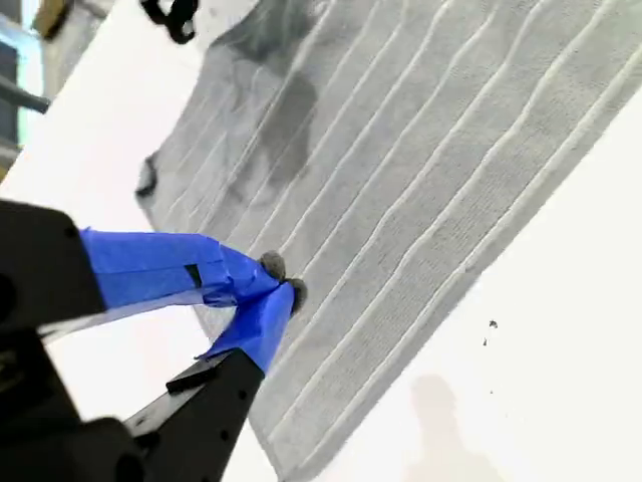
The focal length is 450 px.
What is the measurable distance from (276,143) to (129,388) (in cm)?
22.1

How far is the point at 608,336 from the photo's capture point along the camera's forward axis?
0.575 ft

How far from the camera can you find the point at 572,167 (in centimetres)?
19.6

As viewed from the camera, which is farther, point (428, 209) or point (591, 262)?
point (428, 209)

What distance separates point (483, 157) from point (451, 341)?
90mm

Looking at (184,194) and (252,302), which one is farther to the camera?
(184,194)

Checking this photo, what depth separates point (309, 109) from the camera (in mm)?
304

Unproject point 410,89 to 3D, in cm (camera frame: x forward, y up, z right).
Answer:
(25.3, 8.4, 4.8)

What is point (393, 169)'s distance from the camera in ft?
0.819

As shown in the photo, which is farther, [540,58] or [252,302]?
[540,58]

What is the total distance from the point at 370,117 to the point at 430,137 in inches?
1.72

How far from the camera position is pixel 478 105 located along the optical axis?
226 mm

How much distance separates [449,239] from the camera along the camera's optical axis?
221 millimetres

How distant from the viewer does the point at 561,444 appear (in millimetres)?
177

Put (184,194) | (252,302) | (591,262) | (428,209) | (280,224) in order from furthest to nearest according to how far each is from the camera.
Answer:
(184,194), (280,224), (428,209), (591,262), (252,302)

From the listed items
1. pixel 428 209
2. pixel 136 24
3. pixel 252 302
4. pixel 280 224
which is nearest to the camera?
pixel 252 302

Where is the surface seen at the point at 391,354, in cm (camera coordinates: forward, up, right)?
(22.8, -5.7, 3.4)

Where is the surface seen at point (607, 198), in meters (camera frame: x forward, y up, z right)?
(0.186, 0.017, 0.115)

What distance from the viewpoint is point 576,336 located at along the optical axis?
0.596 ft

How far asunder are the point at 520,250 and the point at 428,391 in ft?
0.253

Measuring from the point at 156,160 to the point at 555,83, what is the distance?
1.116ft

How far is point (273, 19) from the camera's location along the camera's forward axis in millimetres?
352

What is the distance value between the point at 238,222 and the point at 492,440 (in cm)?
21.3
